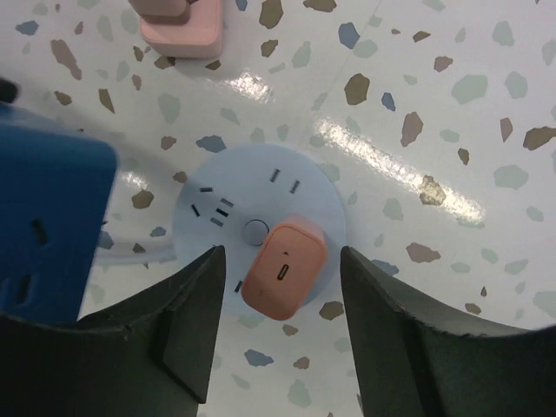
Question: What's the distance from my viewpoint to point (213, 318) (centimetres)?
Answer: approximately 12.7 centimetres

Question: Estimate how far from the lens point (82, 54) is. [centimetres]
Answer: approximately 22.4 centimetres

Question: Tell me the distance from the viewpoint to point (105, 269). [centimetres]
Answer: approximately 23.7 centimetres

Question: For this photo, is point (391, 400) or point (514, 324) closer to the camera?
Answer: point (391, 400)

